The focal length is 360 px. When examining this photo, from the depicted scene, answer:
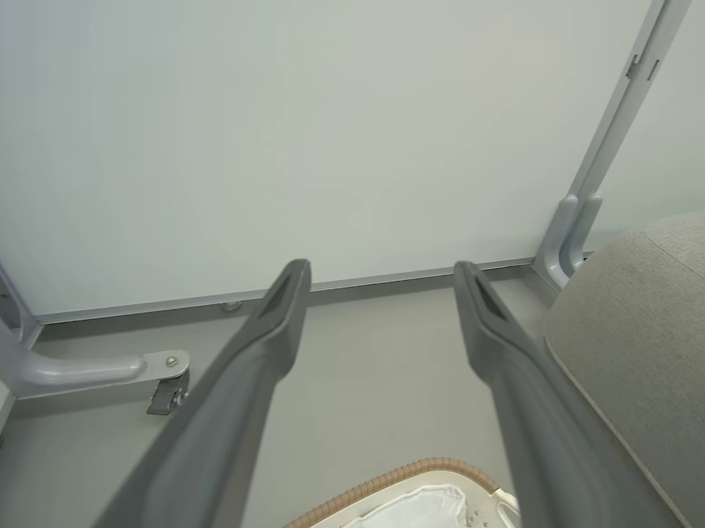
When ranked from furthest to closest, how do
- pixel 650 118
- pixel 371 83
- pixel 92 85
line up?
pixel 650 118 > pixel 371 83 > pixel 92 85

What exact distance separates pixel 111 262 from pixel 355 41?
1.476ft

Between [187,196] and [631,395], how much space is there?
0.612m

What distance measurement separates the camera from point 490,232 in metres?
0.692

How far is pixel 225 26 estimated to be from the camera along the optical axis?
15.04 inches

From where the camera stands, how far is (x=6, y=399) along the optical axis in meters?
0.439

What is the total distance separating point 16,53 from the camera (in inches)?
13.78

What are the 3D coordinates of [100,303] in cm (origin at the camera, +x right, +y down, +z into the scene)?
(-38.6, 6.1, 56.3)

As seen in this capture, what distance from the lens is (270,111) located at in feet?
1.474

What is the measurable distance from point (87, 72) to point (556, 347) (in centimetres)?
68.3

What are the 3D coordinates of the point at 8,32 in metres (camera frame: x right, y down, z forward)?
(-0.338, -0.227, 0.338)

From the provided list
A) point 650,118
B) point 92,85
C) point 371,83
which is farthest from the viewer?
point 650,118

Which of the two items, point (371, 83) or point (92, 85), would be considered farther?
point (371, 83)

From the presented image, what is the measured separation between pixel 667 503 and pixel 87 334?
85.0 cm

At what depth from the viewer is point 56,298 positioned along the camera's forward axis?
1.763 feet

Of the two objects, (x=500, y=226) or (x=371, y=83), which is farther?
(x=500, y=226)

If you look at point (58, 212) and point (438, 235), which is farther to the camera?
point (438, 235)

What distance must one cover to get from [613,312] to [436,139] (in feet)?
1.100

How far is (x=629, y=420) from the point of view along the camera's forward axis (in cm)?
40.7

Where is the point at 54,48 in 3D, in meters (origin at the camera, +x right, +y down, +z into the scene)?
(-0.303, -0.220, 0.356)

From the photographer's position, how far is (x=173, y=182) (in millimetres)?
477

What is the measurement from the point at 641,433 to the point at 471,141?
0.450 meters

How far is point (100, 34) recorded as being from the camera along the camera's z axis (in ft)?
1.178
